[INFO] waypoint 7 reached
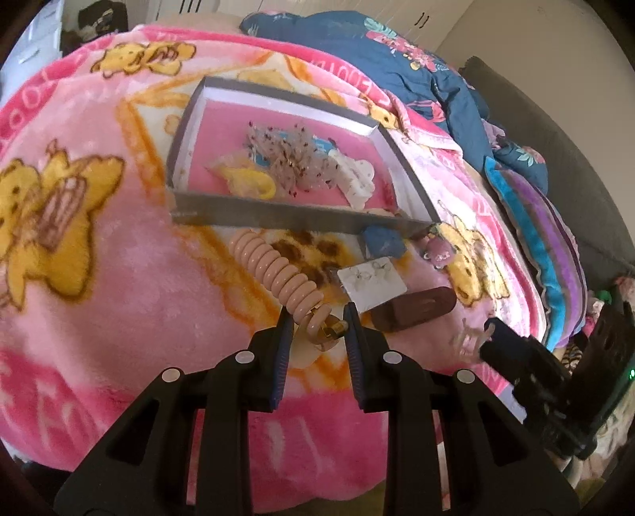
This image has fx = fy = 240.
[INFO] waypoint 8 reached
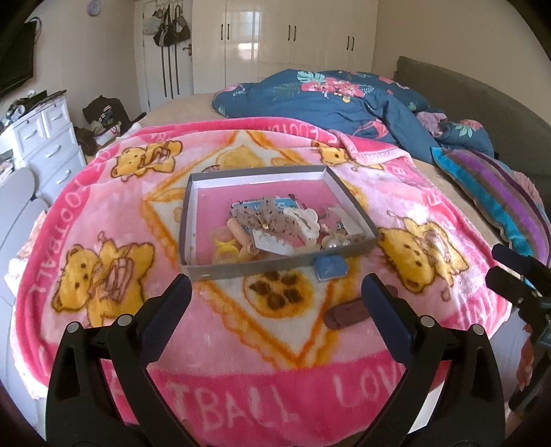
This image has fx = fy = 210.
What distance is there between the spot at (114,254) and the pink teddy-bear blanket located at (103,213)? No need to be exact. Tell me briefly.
roughly 12 centimeters

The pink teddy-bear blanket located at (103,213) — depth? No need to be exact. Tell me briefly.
Roughly 33 centimeters.

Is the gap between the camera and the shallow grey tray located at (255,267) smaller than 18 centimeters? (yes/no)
No

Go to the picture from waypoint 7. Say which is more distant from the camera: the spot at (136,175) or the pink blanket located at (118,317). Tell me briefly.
The spot at (136,175) is the more distant one.

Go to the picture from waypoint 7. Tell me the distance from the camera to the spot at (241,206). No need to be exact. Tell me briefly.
I'd say 17 centimeters.

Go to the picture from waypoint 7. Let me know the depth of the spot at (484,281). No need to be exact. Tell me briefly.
Maybe 31 centimeters.

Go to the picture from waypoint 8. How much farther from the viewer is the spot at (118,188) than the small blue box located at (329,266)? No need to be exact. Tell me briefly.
The spot at (118,188) sits 11 centimeters further back.

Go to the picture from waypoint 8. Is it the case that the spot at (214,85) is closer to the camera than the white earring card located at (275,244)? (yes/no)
No

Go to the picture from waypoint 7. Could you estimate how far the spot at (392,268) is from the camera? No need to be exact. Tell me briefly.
That's 22 centimeters.

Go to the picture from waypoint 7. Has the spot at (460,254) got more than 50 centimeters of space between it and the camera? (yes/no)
No

